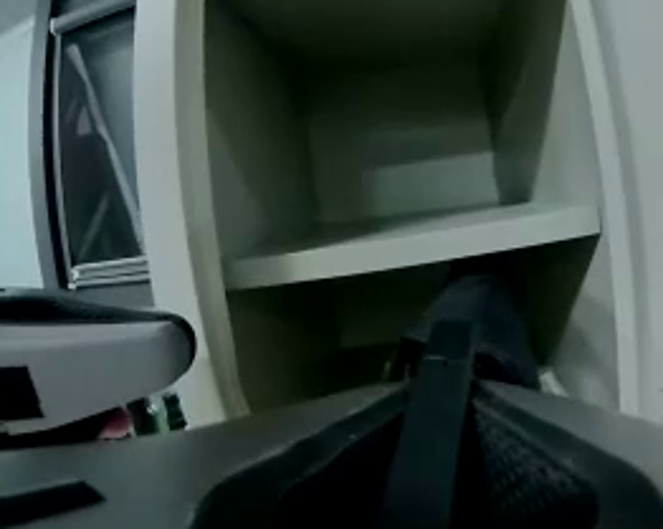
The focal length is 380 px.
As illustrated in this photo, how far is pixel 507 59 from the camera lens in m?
0.38

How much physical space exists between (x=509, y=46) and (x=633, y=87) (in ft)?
0.86

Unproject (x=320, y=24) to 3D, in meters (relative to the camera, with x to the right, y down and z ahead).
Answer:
(-0.026, -0.270, 0.388)

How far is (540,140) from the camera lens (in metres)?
0.32

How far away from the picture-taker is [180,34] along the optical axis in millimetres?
214

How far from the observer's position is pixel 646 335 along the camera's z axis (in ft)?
0.59

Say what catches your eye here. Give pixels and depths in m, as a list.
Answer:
- shelf (418, 244): 0.252 m

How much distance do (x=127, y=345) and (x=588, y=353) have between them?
0.33 meters

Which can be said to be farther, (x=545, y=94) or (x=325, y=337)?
(x=325, y=337)

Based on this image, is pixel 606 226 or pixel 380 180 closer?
pixel 606 226

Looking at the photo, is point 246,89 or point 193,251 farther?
point 246,89

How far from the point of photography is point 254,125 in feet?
1.27

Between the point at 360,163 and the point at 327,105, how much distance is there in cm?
11.0

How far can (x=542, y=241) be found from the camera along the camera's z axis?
0.23 metres

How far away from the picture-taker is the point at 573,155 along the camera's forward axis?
9.76 inches

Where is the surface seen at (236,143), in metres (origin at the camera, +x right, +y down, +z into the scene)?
(-0.090, -0.108, 0.347)

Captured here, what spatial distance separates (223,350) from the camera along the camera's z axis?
0.826ft

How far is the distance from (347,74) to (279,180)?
9.77 inches
